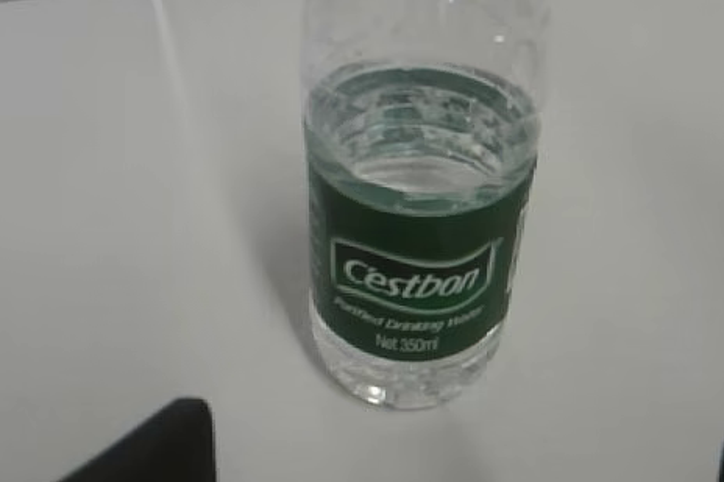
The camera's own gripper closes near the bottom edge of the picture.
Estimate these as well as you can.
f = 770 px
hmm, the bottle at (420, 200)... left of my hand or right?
Left
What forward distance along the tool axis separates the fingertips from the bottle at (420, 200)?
Roughly 6.2 cm
